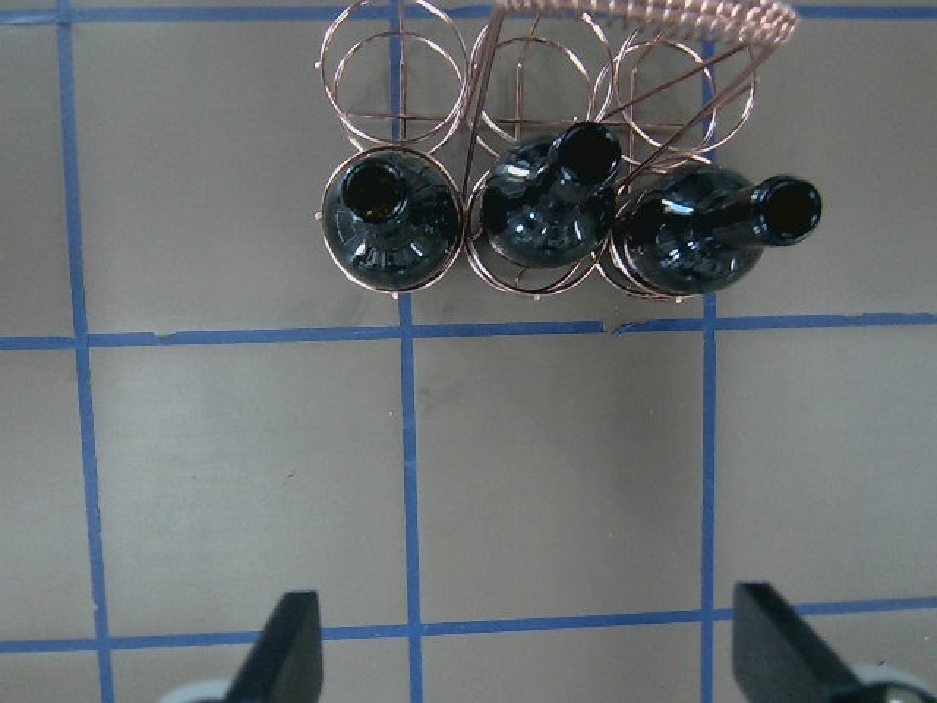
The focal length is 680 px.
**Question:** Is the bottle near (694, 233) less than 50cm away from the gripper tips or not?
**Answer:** Yes

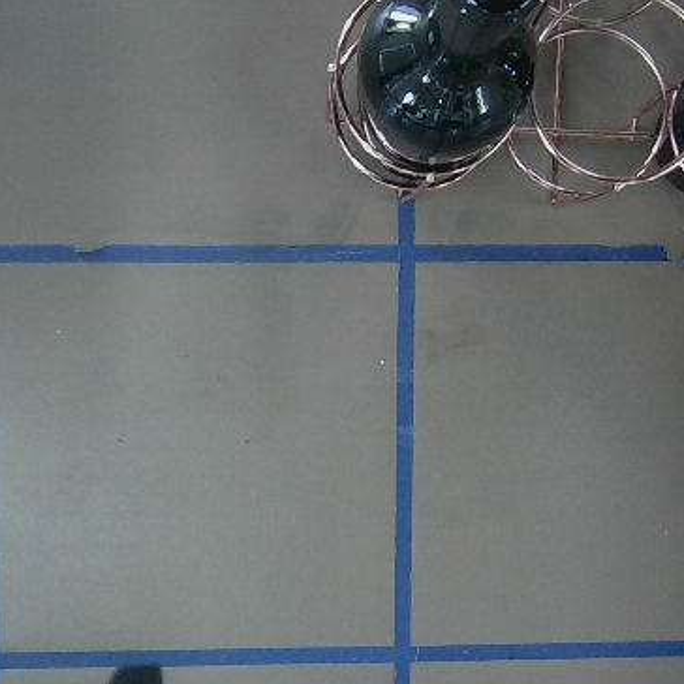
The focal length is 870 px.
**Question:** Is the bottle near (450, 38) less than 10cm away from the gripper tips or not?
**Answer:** No

